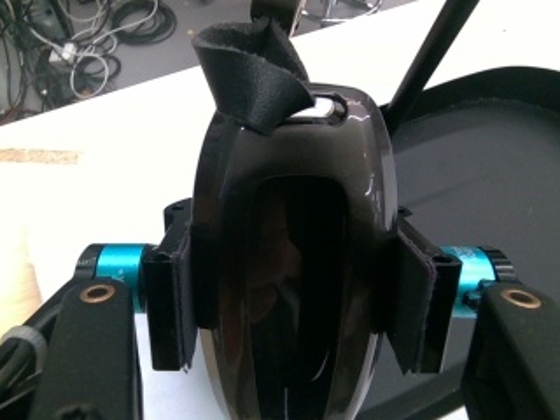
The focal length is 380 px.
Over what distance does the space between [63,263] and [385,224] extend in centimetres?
20.0

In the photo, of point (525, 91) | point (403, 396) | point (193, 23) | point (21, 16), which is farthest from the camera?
point (193, 23)

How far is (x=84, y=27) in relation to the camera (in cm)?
120.3

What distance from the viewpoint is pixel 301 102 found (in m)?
0.076

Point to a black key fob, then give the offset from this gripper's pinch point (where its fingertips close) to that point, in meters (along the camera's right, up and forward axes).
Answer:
(296, 263), offset (0.004, -0.004, -0.032)

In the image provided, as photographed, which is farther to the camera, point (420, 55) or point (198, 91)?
point (198, 91)

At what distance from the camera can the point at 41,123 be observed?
0.913 feet

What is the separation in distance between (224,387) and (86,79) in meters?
1.252

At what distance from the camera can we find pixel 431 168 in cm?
25.9

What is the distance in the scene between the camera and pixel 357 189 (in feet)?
0.258

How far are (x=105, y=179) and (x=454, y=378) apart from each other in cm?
24.1

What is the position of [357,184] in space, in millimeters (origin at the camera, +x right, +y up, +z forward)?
(15, 5, 79)

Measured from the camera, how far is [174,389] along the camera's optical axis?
189 mm

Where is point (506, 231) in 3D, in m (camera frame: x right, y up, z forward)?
(0.136, -0.013, 0.242)

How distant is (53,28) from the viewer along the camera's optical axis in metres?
1.120

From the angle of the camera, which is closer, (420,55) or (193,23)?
(420,55)

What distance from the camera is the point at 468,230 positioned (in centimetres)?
24.0

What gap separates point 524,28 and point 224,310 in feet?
1.231
